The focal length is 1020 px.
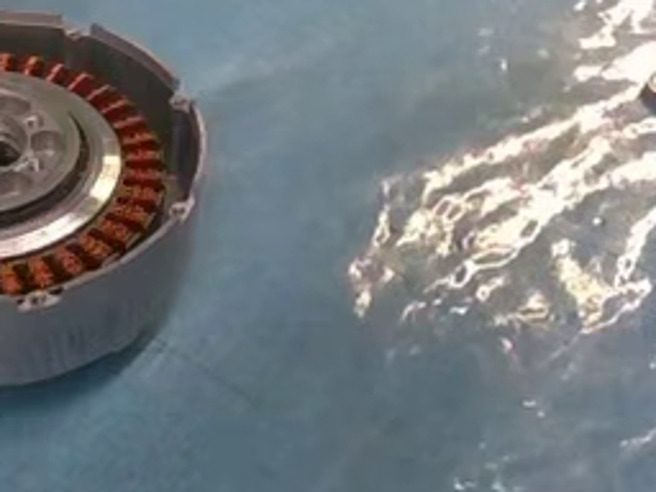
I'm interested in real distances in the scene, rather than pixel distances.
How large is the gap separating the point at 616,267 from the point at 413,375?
6.6 centimetres

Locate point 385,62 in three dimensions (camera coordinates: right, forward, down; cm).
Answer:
(1.6, 29.4, -5.3)

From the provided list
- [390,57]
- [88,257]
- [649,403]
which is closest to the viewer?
[88,257]

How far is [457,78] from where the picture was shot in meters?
0.296

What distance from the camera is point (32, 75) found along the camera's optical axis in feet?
0.726

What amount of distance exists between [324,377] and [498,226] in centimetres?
6.8

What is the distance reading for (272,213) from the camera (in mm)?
239

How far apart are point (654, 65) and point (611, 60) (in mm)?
14

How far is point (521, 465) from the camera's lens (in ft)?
0.658

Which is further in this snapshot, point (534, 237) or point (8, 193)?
point (534, 237)

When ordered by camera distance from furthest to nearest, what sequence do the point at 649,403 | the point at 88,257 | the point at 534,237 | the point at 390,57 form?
the point at 390,57 > the point at 534,237 > the point at 649,403 > the point at 88,257

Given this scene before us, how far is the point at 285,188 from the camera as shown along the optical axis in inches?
9.72

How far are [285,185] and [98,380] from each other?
0.244ft

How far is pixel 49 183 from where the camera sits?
0.193 metres

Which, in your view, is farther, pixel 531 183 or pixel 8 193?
pixel 531 183

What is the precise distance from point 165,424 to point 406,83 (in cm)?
13.6

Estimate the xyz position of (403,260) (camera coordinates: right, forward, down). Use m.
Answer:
(0.017, 0.237, 0.003)

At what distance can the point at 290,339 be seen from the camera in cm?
21.4

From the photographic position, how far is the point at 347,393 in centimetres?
20.7

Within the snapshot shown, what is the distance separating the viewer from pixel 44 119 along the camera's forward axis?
20.5 cm

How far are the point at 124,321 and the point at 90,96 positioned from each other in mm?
54

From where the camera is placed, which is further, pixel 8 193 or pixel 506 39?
pixel 506 39

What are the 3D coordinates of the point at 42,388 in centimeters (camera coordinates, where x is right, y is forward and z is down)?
(-5.6, 19.3, 2.8)
